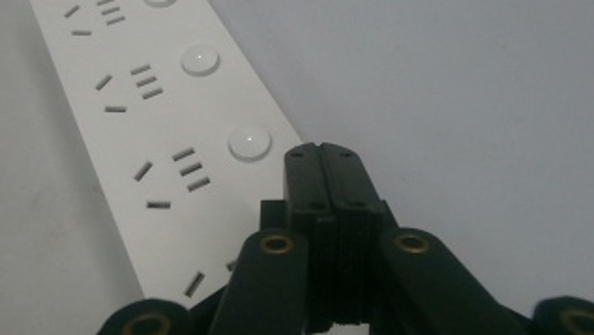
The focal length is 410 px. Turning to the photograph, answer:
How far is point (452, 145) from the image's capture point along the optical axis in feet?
0.622

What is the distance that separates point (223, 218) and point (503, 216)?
0.120 metres

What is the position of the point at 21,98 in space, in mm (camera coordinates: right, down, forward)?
(-126, -32, 176)

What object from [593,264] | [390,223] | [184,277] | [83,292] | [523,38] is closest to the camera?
[390,223]

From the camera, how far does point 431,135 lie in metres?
0.191

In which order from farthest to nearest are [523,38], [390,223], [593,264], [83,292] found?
[523,38]
[593,264]
[83,292]
[390,223]

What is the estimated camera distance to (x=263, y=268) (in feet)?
0.217

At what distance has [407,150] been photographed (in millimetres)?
186

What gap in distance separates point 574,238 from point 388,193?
0.078 metres

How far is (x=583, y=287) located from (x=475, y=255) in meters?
0.042

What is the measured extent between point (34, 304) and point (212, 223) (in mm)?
75

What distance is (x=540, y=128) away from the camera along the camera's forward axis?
199mm

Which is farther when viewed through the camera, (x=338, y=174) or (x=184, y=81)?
(x=184, y=81)

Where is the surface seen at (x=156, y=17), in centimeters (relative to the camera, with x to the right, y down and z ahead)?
(-5.9, -6.3, 16.4)

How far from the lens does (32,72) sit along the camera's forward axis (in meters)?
0.182

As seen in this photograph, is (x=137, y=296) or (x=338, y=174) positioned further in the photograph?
(x=137, y=296)

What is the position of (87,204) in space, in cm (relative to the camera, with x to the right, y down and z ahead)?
(-8.4, 1.5, 15.8)

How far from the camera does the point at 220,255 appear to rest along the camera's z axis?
124 mm

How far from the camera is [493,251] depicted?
0.169 m

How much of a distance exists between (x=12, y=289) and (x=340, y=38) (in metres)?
0.182

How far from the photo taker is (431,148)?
0.188 metres

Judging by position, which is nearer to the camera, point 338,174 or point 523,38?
point 338,174

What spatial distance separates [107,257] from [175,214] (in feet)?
0.143
